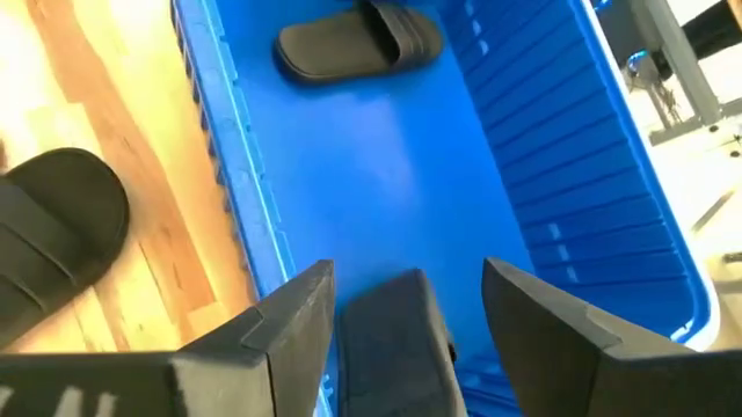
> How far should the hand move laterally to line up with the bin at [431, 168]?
Estimate: 6.8 cm right.
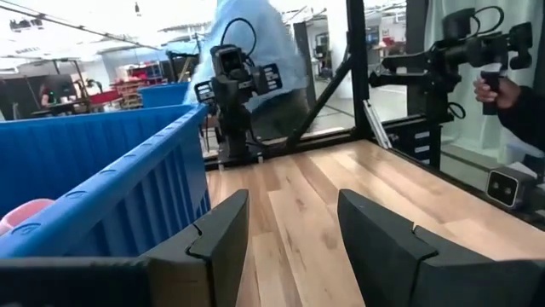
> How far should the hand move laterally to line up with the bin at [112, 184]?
Estimate: 10.6 cm left.
